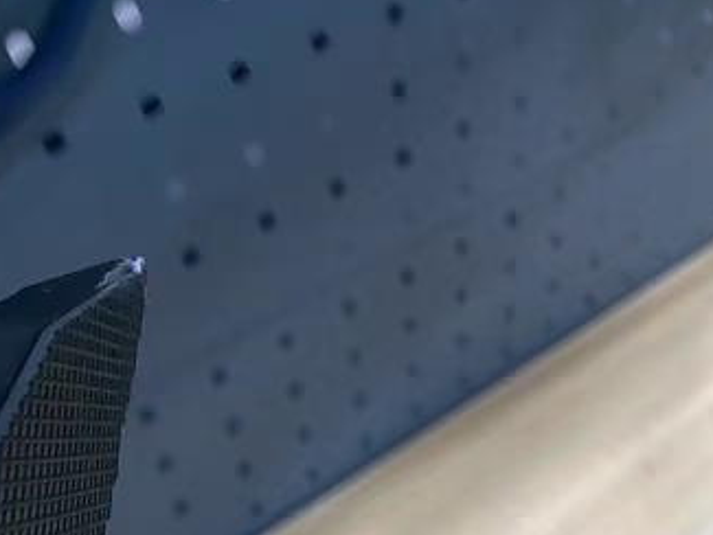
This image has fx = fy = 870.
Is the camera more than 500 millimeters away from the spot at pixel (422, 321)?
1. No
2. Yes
1

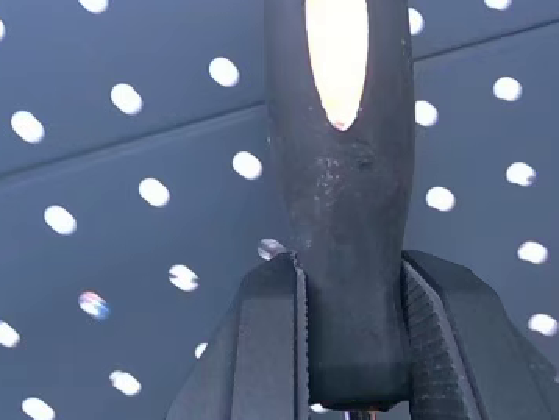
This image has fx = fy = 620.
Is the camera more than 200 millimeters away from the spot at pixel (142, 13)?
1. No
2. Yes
1

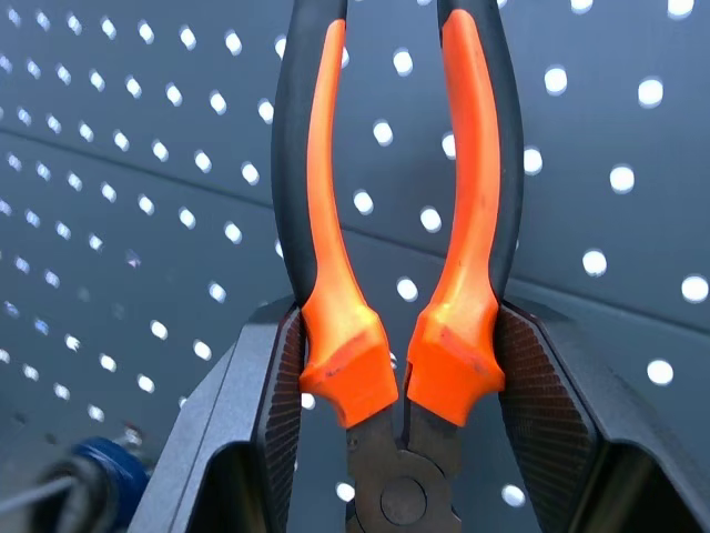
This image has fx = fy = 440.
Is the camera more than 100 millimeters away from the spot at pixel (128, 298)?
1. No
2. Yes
2

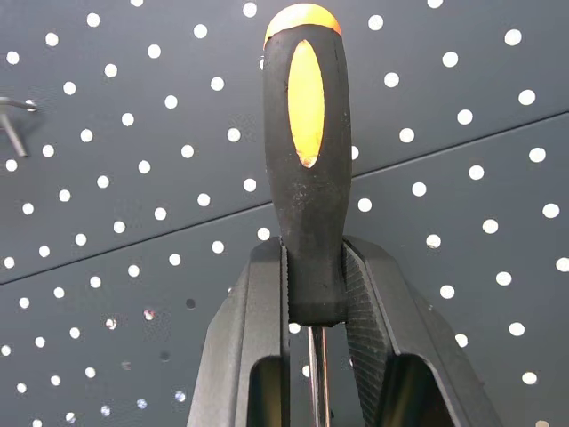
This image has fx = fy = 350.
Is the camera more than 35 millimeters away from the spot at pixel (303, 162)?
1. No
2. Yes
2

